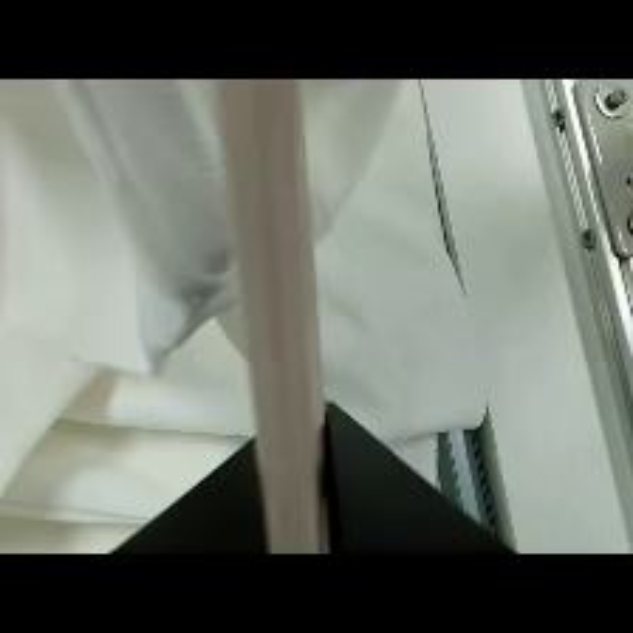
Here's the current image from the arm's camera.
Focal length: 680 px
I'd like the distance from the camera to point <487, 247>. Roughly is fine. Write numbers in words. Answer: Thirteen inches
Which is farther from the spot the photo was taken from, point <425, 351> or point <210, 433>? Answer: Point <425, 351>
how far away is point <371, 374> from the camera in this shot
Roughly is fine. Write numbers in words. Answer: Twelve inches
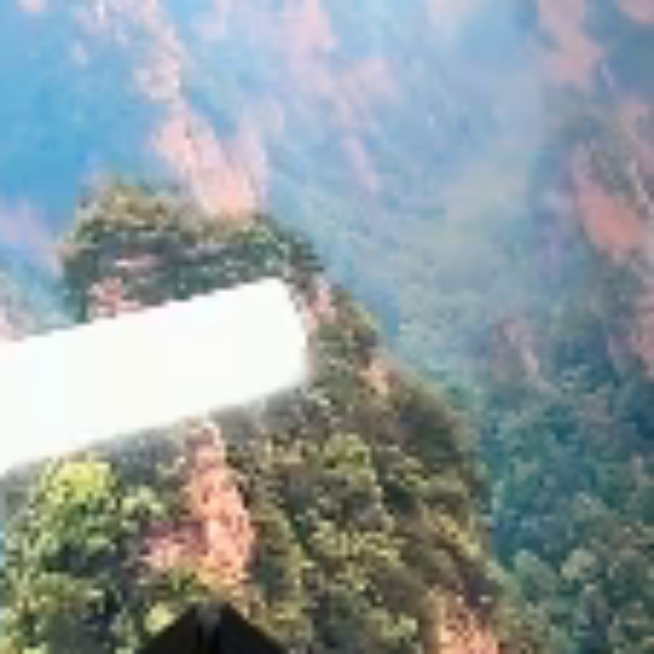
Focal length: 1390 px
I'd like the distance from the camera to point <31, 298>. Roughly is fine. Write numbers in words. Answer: Twenty-three inches
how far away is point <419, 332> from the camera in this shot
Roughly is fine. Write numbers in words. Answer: Twenty-six inches
